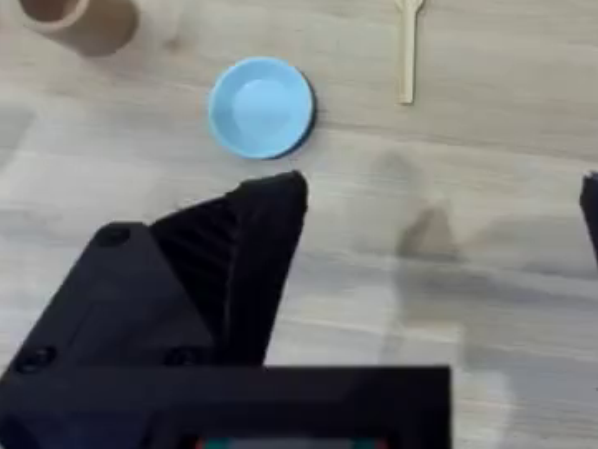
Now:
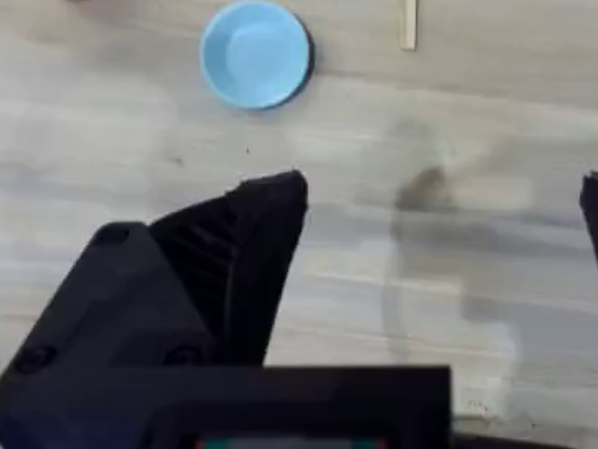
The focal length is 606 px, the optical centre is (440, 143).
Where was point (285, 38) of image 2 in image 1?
[290, 92]
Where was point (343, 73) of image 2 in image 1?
[344, 126]
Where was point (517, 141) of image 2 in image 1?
[510, 191]
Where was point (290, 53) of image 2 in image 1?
[294, 106]
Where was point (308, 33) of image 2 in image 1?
[312, 88]
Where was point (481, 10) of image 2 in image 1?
[475, 68]
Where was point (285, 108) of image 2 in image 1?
[288, 158]
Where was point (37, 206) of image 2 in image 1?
[41, 253]
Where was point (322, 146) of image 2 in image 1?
[322, 195]
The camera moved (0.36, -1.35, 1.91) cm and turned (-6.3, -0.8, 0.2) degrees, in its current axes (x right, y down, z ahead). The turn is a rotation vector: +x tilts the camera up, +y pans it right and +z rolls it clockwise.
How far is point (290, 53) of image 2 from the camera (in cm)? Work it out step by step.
In image 1: (294, 106)
Lens distortion: small
Corrected for the turn = (294, 106) rotated by (6.3, 0.8, -0.2) degrees = (301, 39)
Parallax in y = 39 - 53 = -14 px
Pixels from centre = 39 - 143 = -104 px
Depth = (focal length · move down - pixels from centre · move ahead) / parallax = (606 · (-1.35) - (-104) · 1.91) / (-14) = (-818.1 - (-198.64)) / (-14) = -619.46 / (-14) = 44.2 cm
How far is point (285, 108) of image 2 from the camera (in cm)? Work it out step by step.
In image 1: (288, 158)
Lens distortion: small
Corrected for the turn = (288, 158) rotated by (6.3, 0.8, -0.2) degrees = (296, 92)
Parallax in y = 92 - 108 = -16 px
Pixels from centre = 92 - 143 = -51 px
Depth = (focal length · move down - pixels from centre · move ahead) / parallax = (606 · (-1.35) - (-51) · 1.91) / (-16) = (-818.1 - (-97.41)) / (-16) = -720.69 / (-16) = 45.0 cm
